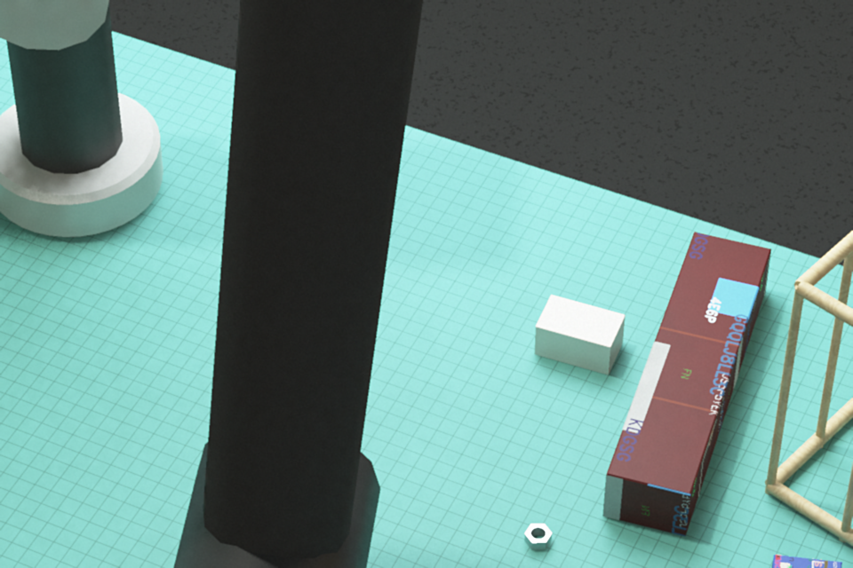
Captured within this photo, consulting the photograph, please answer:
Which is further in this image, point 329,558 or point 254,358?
point 329,558

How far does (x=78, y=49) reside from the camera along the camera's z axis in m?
1.526

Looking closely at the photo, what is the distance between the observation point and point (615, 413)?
4.933 ft

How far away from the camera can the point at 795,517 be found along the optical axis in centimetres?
145.0

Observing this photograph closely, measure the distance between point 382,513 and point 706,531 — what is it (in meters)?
0.178

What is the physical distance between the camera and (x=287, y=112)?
3.411 feet

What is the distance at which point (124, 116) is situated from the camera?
5.341 ft

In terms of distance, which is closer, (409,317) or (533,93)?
(409,317)

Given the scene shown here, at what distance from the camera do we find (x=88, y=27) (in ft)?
4.890

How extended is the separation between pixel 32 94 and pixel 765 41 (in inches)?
52.08

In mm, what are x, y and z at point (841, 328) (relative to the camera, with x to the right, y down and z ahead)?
(224, 24, 1416)

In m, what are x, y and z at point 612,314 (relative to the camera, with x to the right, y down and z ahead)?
(0.108, 0.018, 1.525)

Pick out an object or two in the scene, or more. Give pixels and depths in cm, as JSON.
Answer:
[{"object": "nut", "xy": [536, 542], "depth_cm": 142.8}]

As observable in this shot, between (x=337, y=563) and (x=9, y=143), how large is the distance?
46.6 cm

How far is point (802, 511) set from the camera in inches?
56.89

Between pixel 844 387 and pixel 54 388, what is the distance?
455 mm

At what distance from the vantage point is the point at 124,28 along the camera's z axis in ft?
8.985
